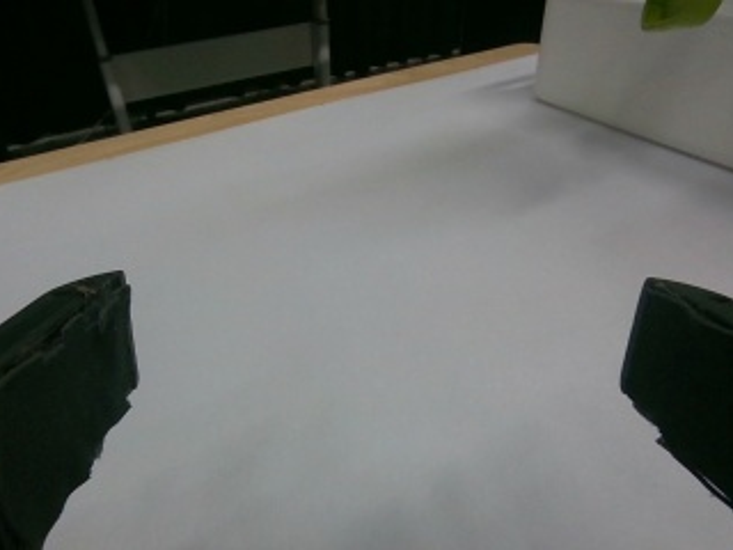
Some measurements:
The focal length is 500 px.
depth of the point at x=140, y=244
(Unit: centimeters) 29.3
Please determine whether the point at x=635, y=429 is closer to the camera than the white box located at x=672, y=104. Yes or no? Yes
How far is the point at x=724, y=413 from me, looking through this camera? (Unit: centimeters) 7.6
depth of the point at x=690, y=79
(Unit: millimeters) 365
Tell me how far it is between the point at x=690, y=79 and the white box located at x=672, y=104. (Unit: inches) 0.8
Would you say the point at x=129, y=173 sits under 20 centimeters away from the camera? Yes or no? No
